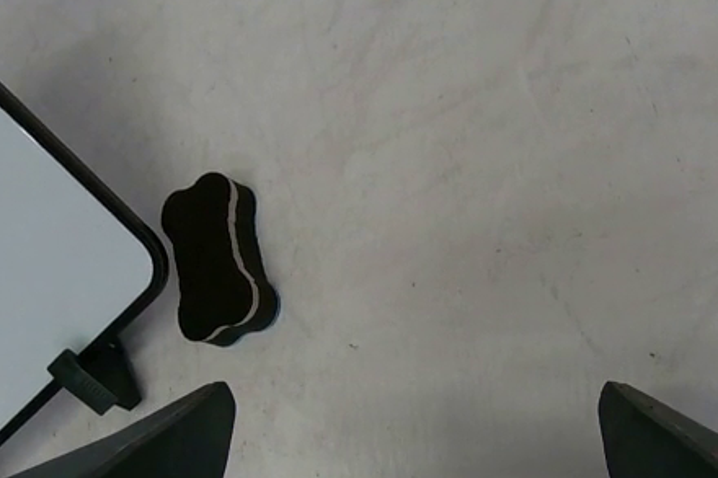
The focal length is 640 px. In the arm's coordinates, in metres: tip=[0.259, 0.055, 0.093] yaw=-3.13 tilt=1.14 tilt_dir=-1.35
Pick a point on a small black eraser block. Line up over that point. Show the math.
Small black eraser block: pixel (227, 294)
Going straight down, the gripper lands at: (514, 422)
Offset right in the picture ~ -0.113 m
Offset up in the picture ~ 0.054 m
Picture right, in the arm's axes = (cos(yaw), sin(yaw)) = (cos(-3.13), sin(-3.13)) = (-1.000, -0.012)
Picture up, in the arm's axes = (-sin(yaw), cos(yaw)) = (0.012, -1.000)
Move = offset right * picture right + offset up * picture up = -0.113 * (-1.000, -0.012) + 0.054 * (0.012, -1.000) = (0.114, -0.053) m
Goal = tip + move = (0.259, 0.055) + (0.114, -0.053) = (0.373, 0.002) m
Length of the move = sqrt(0.114**2 + (-0.053)**2) = 0.126 m
Lined up before the move (within 0.02 m)? 0.126 >= 0.02, so no
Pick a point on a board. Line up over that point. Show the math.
Board: pixel (23, 261)
Going straight down, the gripper lands at: (514, 422)
Offset right in the picture ~ -0.194 m
Offset up in the picture ~ 0.069 m
Picture right, in the arm's axes = (cos(yaw), sin(yaw)) = (cos(-3.13), sin(-3.13)) = (-1.000, -0.012)
Picture up, in the arm's axes = (-sin(yaw), cos(yaw)) = (0.012, -1.000)
Move = offset right * picture right + offset up * picture up = -0.194 * (-1.000, -0.012) + 0.069 * (0.012, -1.000) = (0.195, -0.067) m
Goal = tip + move = (0.259, 0.055) + (0.195, -0.067) = (0.454, -0.012) m
Length of the move = sqrt(0.195**2 + (-0.067)**2) = 0.206 m
Lined up before the move (within 0.02 m)? 0.206 >= 0.02, so no
